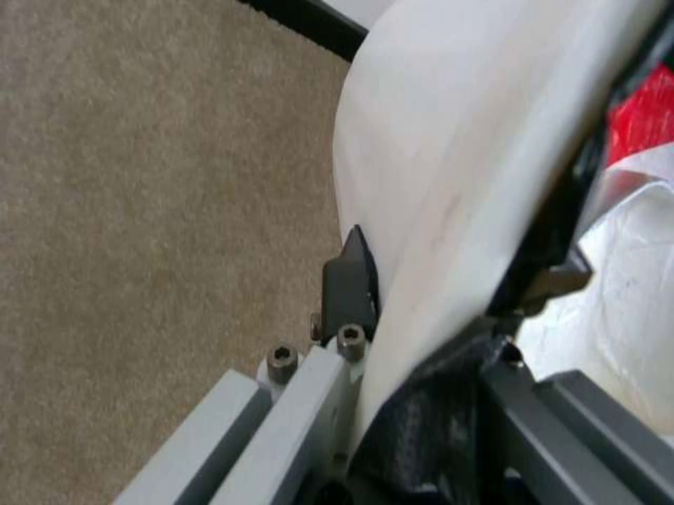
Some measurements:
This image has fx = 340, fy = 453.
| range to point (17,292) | 0.296 m |
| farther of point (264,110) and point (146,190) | point (264,110) |
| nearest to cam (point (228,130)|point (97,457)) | point (97,457) |
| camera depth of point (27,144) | 0.321 m |
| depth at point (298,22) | 0.482 m |
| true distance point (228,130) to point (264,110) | 0.054 m |
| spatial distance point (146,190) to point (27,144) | 0.104 m |
